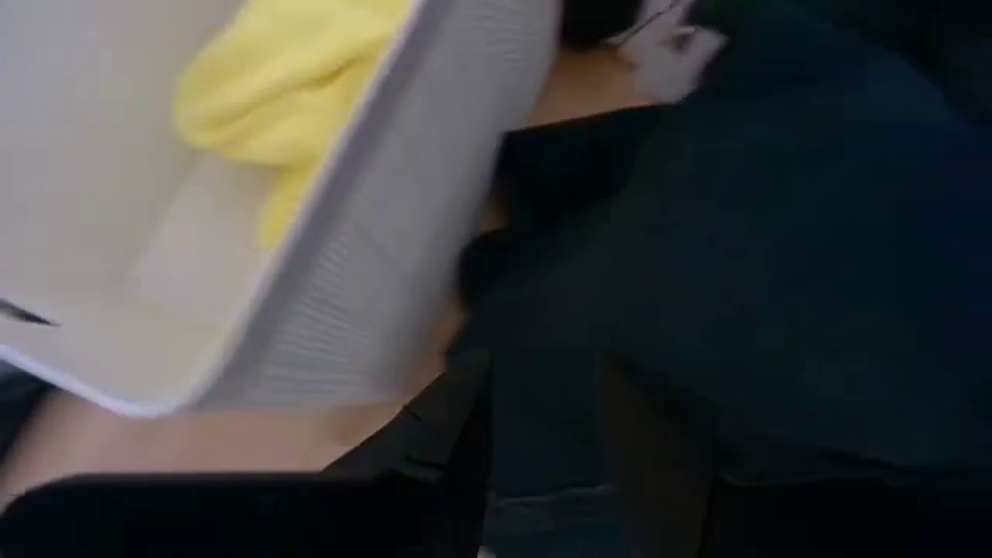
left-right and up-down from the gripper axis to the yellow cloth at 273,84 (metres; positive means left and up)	(+0.152, +0.066)
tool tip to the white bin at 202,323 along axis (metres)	0.252
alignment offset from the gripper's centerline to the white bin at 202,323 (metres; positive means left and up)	(+0.239, -0.104)
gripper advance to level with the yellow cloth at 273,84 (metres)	0.238
